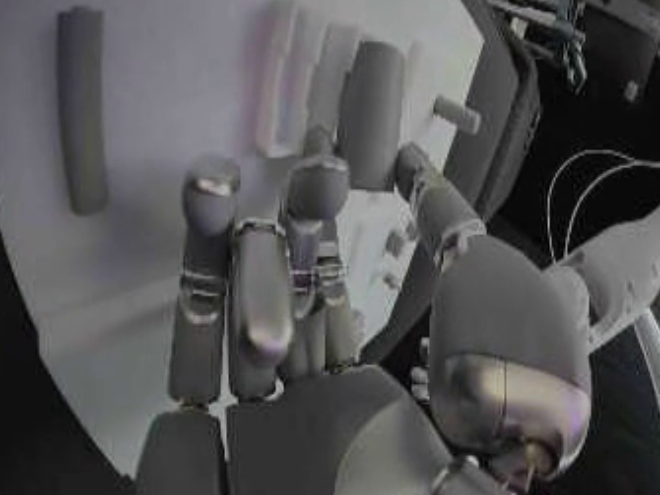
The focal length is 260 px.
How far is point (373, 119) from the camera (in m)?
0.125
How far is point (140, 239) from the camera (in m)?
0.087
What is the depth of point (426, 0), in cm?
16.1
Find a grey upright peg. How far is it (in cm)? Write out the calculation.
Position in the image: (367, 111)
Edge pixels: (339, 111), (400, 118)
Span in the image = sqrt((400 - 339)^2 + (118 - 111)^2) = 61 px
Physical span: about 3.1 cm
Distance = focal length * physical span / span in the image = 260 * 3.1 / 61 = 13.2 cm
